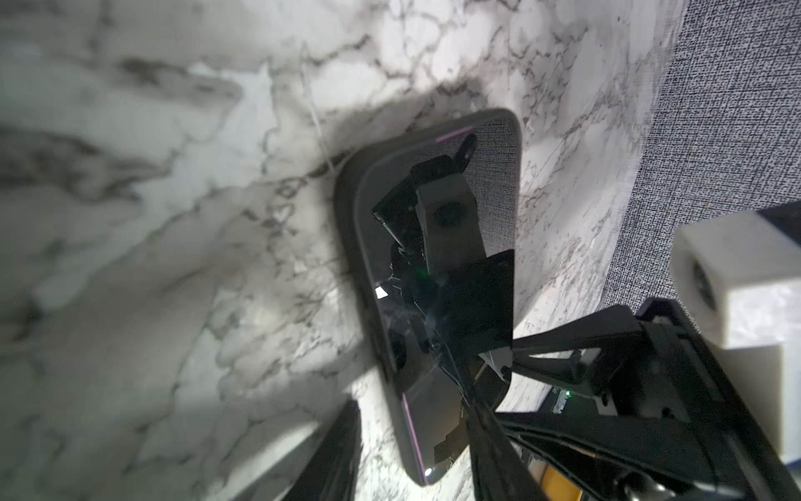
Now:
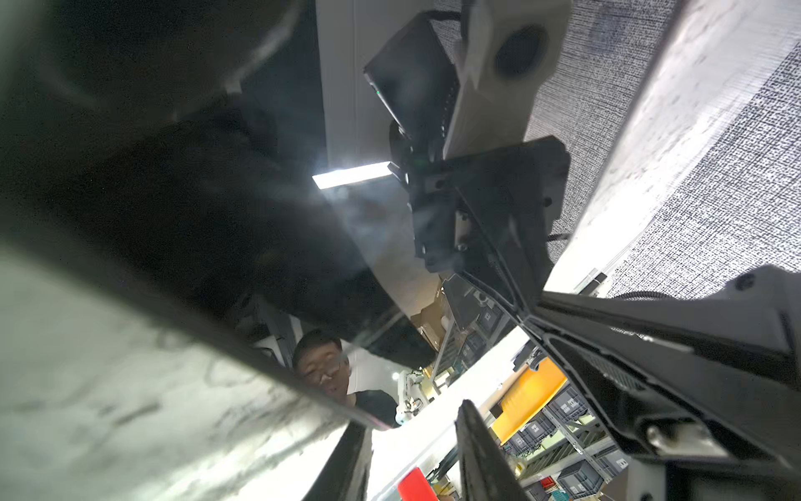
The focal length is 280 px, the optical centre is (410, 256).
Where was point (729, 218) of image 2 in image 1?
[660, 280]
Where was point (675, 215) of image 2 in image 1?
[620, 285]
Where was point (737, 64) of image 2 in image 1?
[584, 206]
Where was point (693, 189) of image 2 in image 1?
[624, 262]
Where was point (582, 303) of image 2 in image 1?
moved
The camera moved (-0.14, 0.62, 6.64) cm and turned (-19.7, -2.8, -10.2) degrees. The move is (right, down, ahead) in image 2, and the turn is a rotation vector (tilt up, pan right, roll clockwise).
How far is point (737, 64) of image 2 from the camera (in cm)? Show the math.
In image 1: (584, 206)
Lens distortion: small, but non-square pixels can throw off triangulation
Estimated depth: about 15.7 cm
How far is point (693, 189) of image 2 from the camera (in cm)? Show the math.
In image 1: (624, 262)
Lens distortion: small
With the camera's turn undone = (624, 262) rotated by (19.7, 2.8, 10.2) degrees = (657, 204)
Shift in x = 657 - 693 = -36 px
Pixels from centre = 657 - 410 = 247 px
Depth = (focal length * move right - pixels from centre * move ahead) / shift = (280 * (-0.14) - 247 * 6.64) / (-36) = (-39.2 - 1640.08) / (-36) = -1679.28 / (-36) = 46.6 cm
